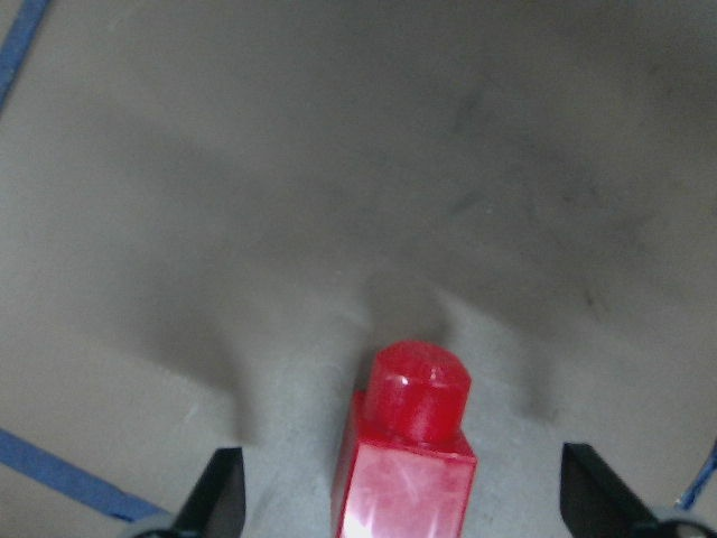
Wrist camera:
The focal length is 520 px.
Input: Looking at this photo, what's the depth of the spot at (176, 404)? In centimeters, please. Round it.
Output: Roughly 15 centimeters
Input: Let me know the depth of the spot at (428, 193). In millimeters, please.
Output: Roughly 149 millimeters
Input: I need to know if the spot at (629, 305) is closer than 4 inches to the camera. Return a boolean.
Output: False
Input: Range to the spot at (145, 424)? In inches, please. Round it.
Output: Roughly 6 inches
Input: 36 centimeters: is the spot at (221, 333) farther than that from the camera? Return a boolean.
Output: False
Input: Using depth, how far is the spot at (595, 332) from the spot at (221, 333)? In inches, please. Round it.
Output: Roughly 4 inches
